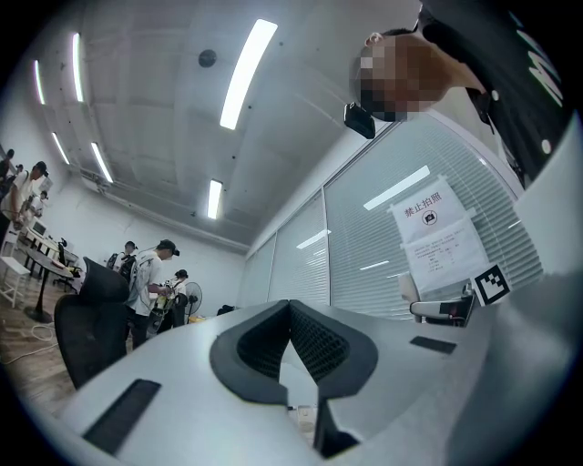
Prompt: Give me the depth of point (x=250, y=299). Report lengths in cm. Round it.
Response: Maybe 239 cm.

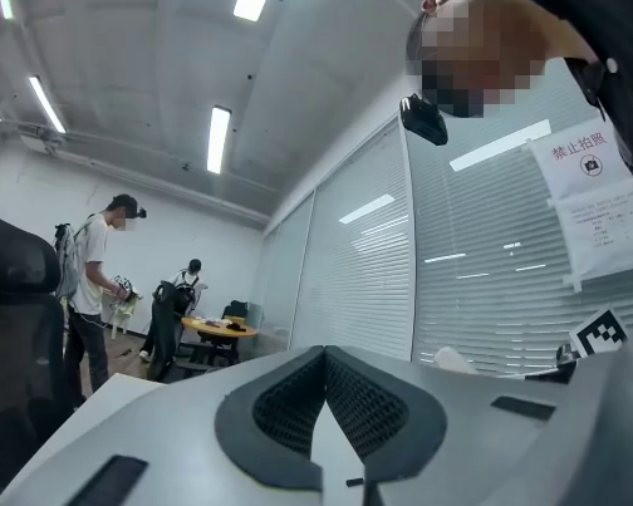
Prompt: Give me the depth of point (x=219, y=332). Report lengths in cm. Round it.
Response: Maybe 206 cm.

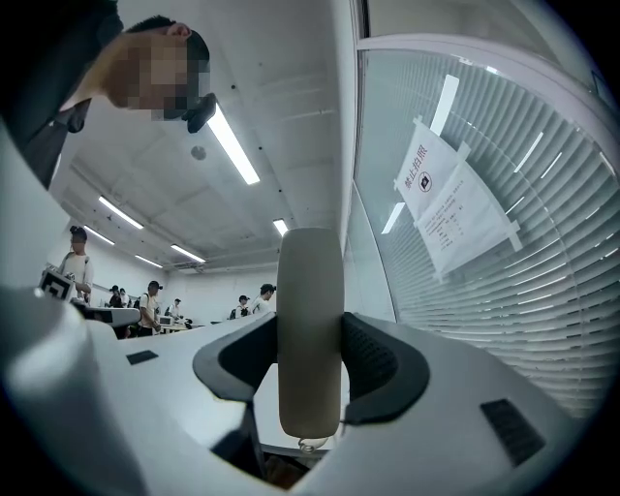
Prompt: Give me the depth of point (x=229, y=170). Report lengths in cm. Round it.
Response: Maybe 243 cm.

